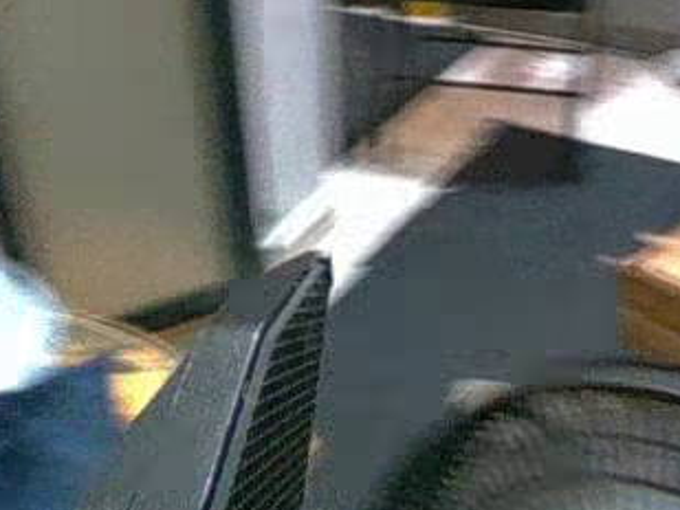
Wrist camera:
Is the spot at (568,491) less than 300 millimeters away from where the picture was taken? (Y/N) N
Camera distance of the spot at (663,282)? approx. 1108 millimeters
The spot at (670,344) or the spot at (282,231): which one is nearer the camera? the spot at (670,344)
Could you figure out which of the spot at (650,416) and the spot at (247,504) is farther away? the spot at (650,416)
